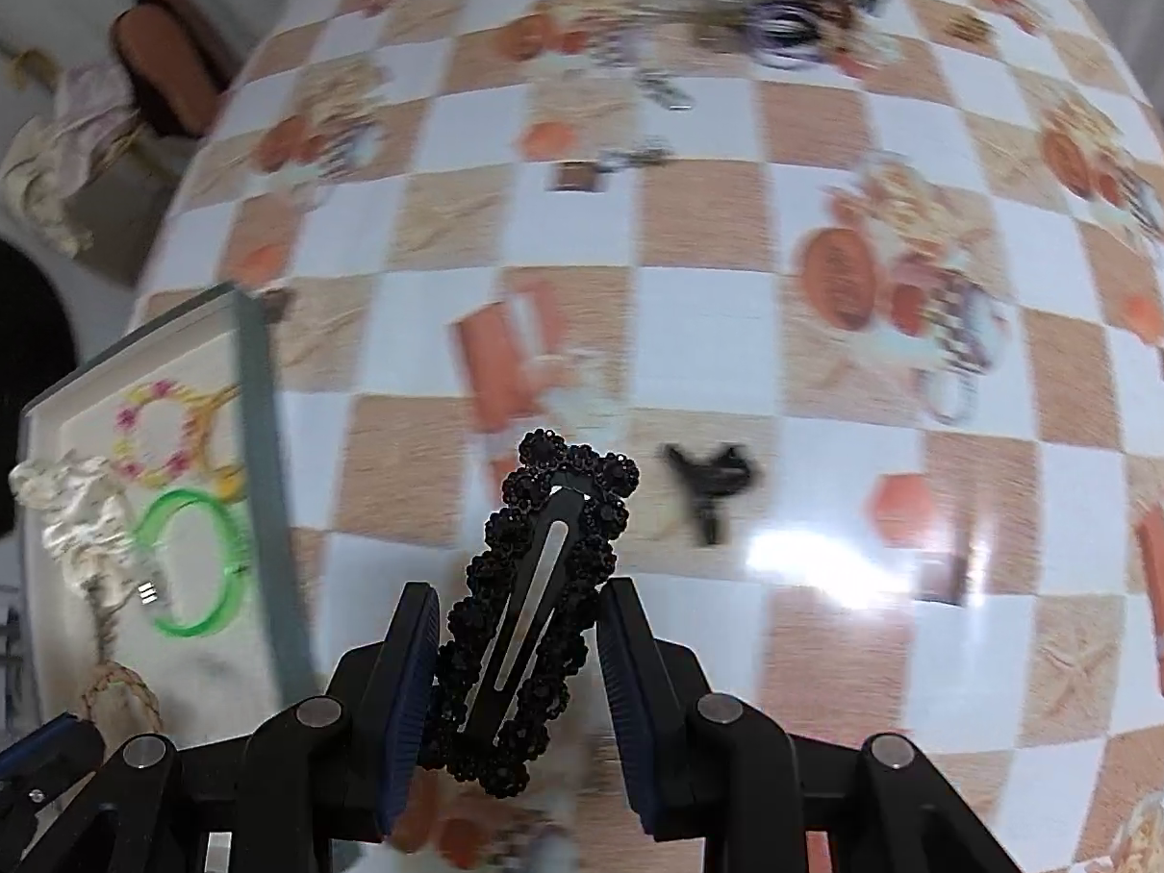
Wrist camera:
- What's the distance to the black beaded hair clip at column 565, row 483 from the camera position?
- ~12.2 cm
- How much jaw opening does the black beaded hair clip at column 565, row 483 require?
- ~2.5 cm
